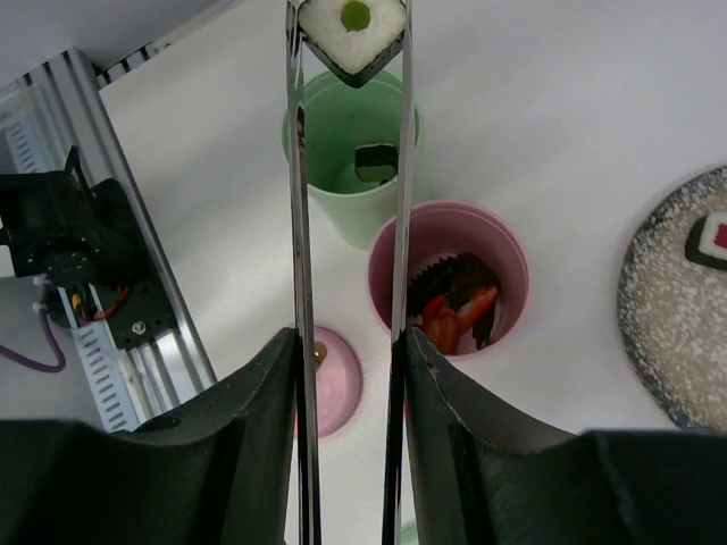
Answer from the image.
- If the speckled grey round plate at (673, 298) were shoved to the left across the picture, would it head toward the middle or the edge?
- The middle
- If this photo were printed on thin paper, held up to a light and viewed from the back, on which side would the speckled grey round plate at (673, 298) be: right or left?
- Left
